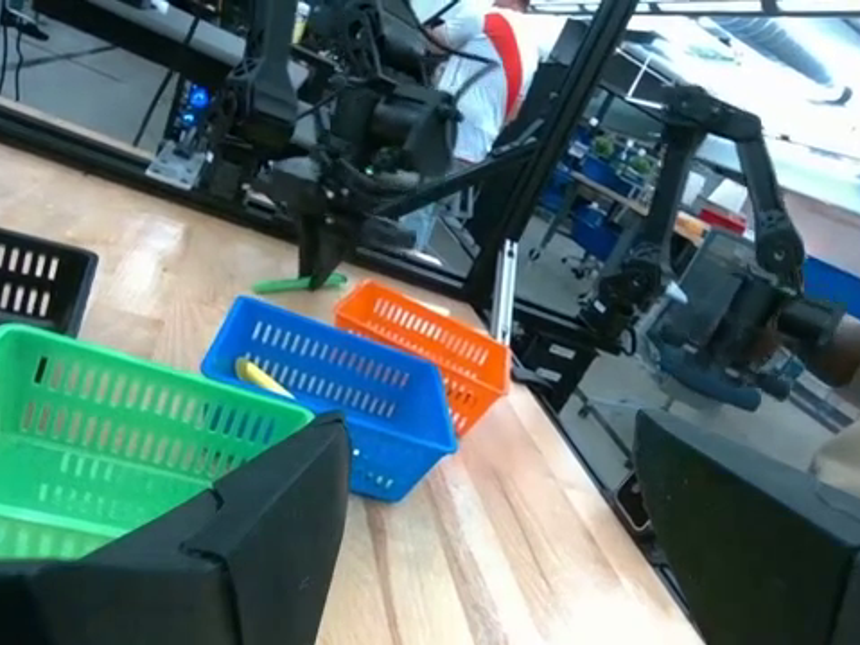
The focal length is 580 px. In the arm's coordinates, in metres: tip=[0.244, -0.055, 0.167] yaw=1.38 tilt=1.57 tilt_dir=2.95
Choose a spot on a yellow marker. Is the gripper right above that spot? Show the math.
Yellow marker: pixel (248, 371)
Spot straight below the gripper: below the image
Offset right in the image ≈ -0.080 m
Offset up in the image ≈ 0.257 m
Image right, in the arm's axes = (cos(yaw), sin(yaw)) = (cos(1.38), sin(1.38)) = (0.190, 0.982)
Image up, in the arm's axes = (-sin(yaw), cos(yaw)) = (-0.982, 0.190)
Move = offset right * image right + offset up * image up = -0.080 * (0.190, 0.982) + 0.257 * (-0.982, 0.190) = (-0.268, -0.030) m
New position = tip + move = (0.244, -0.055) + (-0.268, -0.030) = (-0.024, -0.085) m
Distance to move = sqrt((-0.268)^2 + (-0.030)^2) = 0.270 m
Lined up (within 0.02 m)? 0.270 >= 0.02, so no
